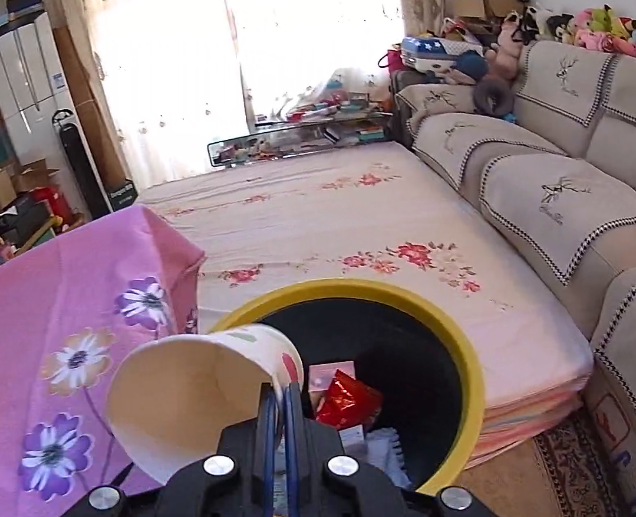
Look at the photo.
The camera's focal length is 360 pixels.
### distance from camera to point 361,404?
1. 171 millimetres 2. 339 millimetres
2. 339 millimetres

### Straight-line distance, point 159,196 to point 116,398?
1. 9099 millimetres 2. 2247 millimetres 3. 1117 millimetres 4. 4522 millimetres
2. 2247 millimetres

### Is point 423,88 less than 1300 millimetres out from the lens?
1. No 2. Yes
1. No

### What's the distance to point 116,398 from the camera position?
1. 119 millimetres 2. 68 millimetres 3. 22 millimetres 4. 39 millimetres
1. 119 millimetres

